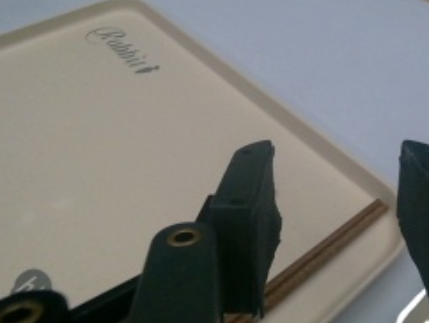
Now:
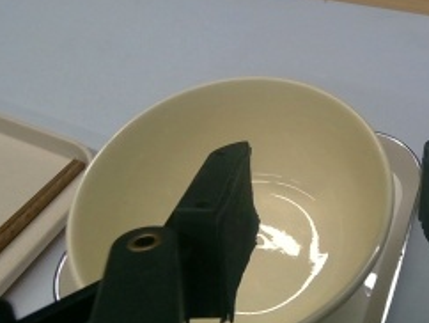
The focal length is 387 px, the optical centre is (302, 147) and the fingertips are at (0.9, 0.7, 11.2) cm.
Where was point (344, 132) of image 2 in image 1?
out of view
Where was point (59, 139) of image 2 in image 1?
[370, 173]
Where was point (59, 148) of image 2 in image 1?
[364, 181]
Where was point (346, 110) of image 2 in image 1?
out of view
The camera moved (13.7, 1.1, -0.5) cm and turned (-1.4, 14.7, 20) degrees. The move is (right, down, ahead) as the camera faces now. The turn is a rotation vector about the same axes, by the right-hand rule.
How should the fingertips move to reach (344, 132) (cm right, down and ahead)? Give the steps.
In image 1: out of view, so can't triangulate
Depth by eye ≈ 16.9 cm
Right of the camera = (x - centre x) · depth / focal length = (344 - 302) · 16.9 / 387 = 1.8 cm
Down from the camera = (y - centre y) · depth / focal length = (132 - 147) · 16.9 / 387 = -0.7 cm
Offset = (right, down, depth) - fingertips = (1.8, -0.7, 16.9) - (0.9, 0.7, 11.2) = (0.9, -1.4, 5.7) cm
Between the fingers? no
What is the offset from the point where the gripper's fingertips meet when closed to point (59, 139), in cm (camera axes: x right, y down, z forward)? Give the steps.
In image 1: (370, 173)
Lens distortion: small
Without the rotation = (370, 173) rotated by (1.4, -14.7, -20) degrees = (275, 156)
Shift in x = 275 - 59 = 216 px
Pixels from centre = 275 - 302 = -27 px
Depth = (focal length · move right - pixels from centre · move ahead) / shift = (387 · 13.7 - (-27) · (-0.5)) / 216 = (5301.9 - 13.5) / 216 = 5288.4 / 216 = 24.5 cm
Right of the camera = (x - centre x) · depth / focal length = (59 - 302) · 24.5 / 387 = -15.4 cm
Down from the camera = (y - centre y) · depth / focal length = (139 - 147) · 24.5 / 387 = -0.5 cm
Offset = (right, down, depth) - fingertips = (-15.4, -0.5, 24.5) - (0.9, 0.7, 11.2) = (-16.3, -1.2, 13.3) cm
Between the fingers? no
